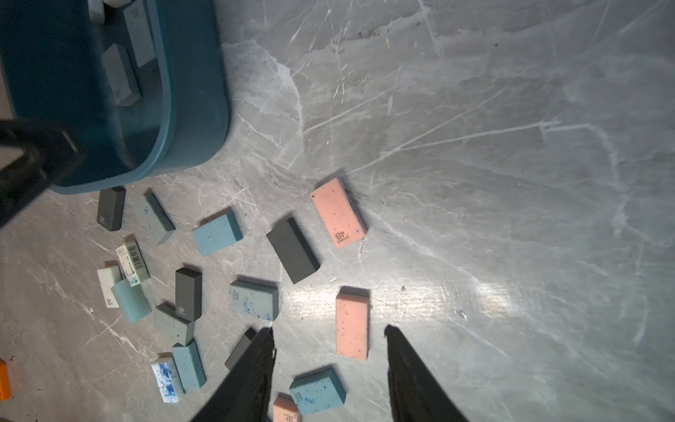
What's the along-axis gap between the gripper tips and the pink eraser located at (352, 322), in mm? Something like 62mm.
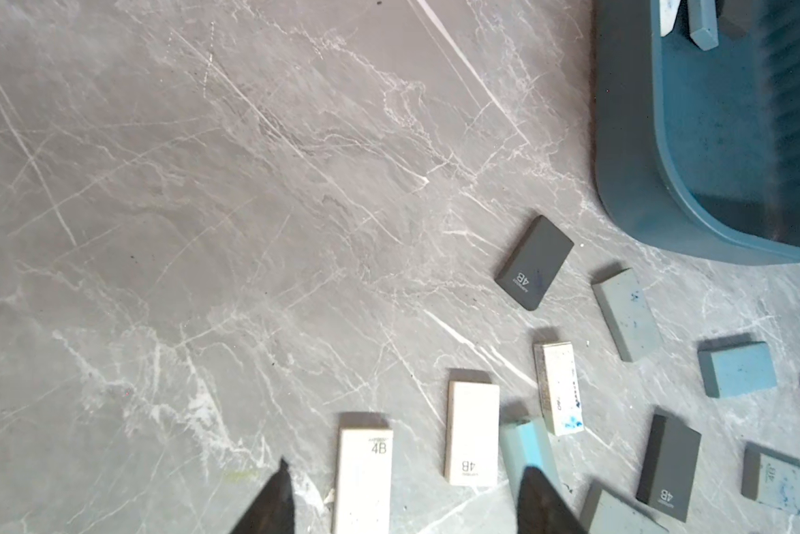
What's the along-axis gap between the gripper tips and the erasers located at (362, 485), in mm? Something like 74mm.
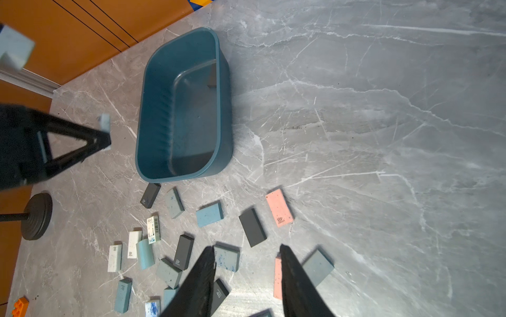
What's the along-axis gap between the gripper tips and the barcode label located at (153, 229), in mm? Something like 168mm.
